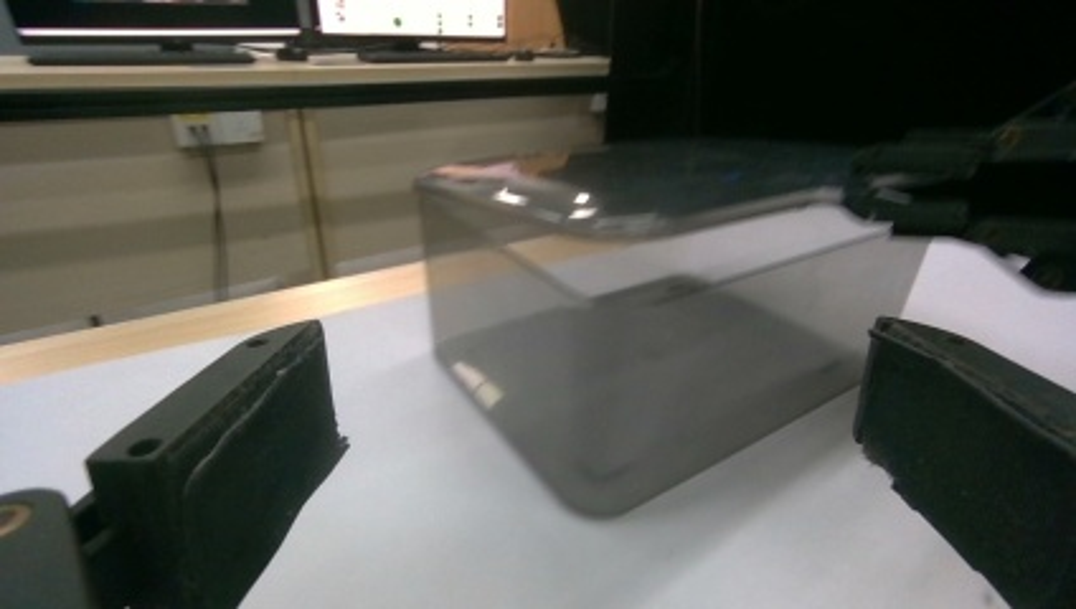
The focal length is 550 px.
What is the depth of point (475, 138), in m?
1.583
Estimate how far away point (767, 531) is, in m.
0.218
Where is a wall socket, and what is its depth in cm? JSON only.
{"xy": [234, 128], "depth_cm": 119.3}
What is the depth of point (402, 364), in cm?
31.4
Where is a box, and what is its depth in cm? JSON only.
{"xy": [663, 282], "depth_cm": 18.4}
